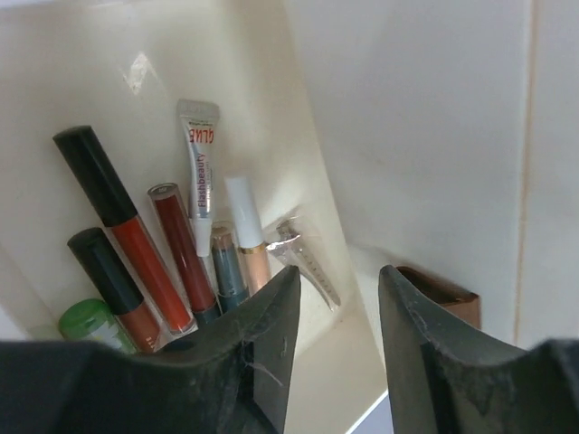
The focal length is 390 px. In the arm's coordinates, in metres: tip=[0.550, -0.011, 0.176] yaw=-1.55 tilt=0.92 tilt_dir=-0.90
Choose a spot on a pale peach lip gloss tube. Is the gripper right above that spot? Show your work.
Pale peach lip gloss tube: pixel (252, 244)
Where the gripper would land: (230, 220)
Gap right in the picture ~ 0.009 m
Gap up in the picture ~ -0.014 m
Picture right, in the arm's axes = (cos(yaw), sin(yaw)) = (cos(-1.55), sin(-1.55)) = (0.021, -1.000)
Picture up, in the arm's axes = (-sin(yaw), cos(yaw)) = (1.000, 0.021)
Move = gap right * picture right + gap up * picture up = 0.009 * (0.021, -1.000) + (-0.014) * (1.000, 0.021) = (-0.014, -0.009) m
Goal = tip + move = (0.550, -0.011) + (-0.014, -0.009) = (0.536, -0.020) m
Length of the move = sqrt((-0.014)**2 + (-0.009)**2) = 0.017 m
Lined up (within 0.02 m)? 0.017 < 0.02, so yes
